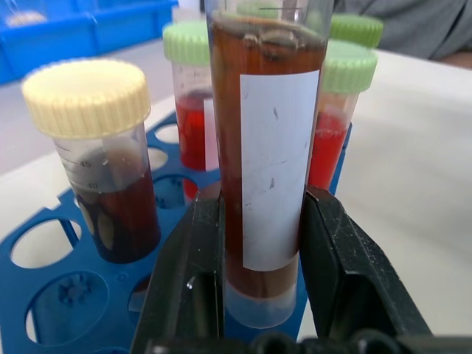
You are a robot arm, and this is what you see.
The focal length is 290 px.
the cap at <77, 99> grasp width ... 34 mm.
the test tube at <91, 105> to the cap at <77, 99> straight line ... 4 mm.
